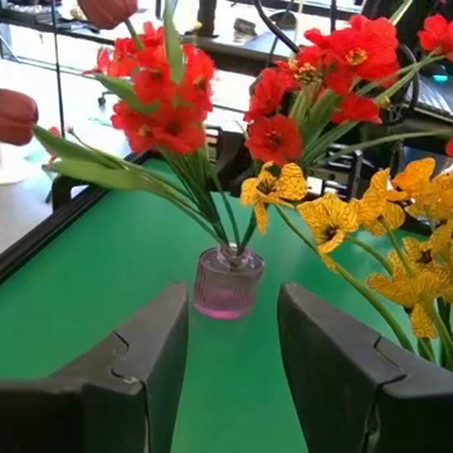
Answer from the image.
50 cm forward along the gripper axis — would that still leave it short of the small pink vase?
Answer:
No.
